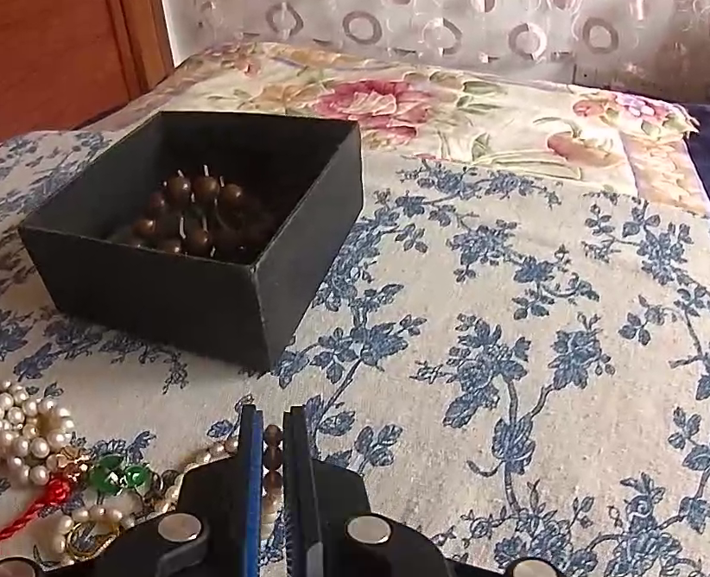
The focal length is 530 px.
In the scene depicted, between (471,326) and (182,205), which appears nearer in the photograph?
(471,326)

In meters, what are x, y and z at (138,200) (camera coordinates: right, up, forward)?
(-0.124, 0.051, 0.287)

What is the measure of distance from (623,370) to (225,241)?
194 millimetres

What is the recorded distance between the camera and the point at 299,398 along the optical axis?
0.206m

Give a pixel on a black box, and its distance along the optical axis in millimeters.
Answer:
[152, 280], 199 millimeters

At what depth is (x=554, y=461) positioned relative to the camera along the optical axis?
18.1 centimetres

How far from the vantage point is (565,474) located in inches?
6.94

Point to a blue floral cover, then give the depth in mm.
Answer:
[577,402], 201 mm

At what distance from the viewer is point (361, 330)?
9.23 inches

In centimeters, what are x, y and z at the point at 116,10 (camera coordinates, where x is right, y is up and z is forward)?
(-59.8, 73.7, 115.4)

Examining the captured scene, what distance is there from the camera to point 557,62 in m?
1.822

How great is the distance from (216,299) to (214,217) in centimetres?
8.2

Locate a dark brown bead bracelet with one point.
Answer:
(195, 218)

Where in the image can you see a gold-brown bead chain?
[271,471]

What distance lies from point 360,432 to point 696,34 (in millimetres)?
2114

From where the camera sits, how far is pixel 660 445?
0.596 ft

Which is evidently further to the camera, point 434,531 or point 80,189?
point 80,189

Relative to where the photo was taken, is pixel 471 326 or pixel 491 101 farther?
pixel 491 101

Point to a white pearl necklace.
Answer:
(12, 431)

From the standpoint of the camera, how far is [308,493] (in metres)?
0.091

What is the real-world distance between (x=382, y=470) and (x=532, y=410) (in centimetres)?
6.5

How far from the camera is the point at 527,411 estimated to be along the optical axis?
198mm
